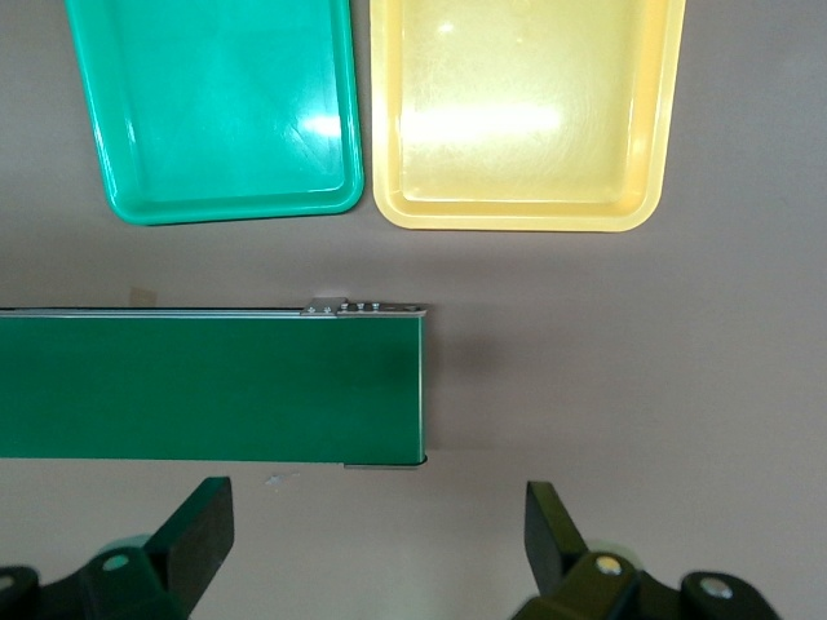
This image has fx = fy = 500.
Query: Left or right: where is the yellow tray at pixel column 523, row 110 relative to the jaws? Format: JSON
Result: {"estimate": "right"}
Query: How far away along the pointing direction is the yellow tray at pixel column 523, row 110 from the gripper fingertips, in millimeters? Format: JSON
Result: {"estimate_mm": 329}
